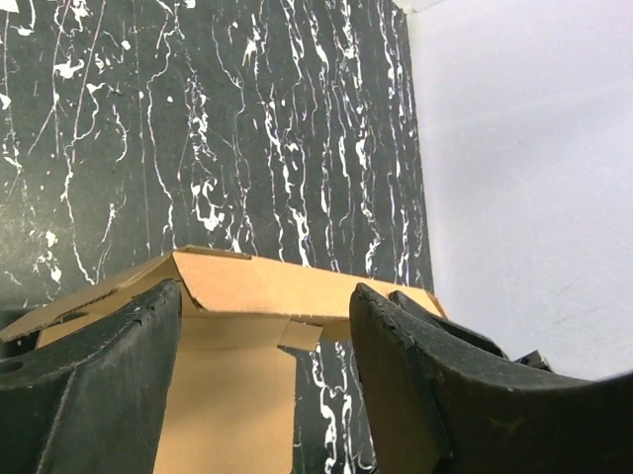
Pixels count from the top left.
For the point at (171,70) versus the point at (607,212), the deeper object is the point at (607,212).
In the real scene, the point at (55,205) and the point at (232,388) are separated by 20.1 centimetres, point to point.
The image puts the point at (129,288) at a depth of 16.4 centimetres.
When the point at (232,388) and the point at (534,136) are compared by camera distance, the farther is the point at (534,136).
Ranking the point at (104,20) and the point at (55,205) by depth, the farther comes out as the point at (104,20).
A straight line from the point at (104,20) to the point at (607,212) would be 72.2 centimetres long.
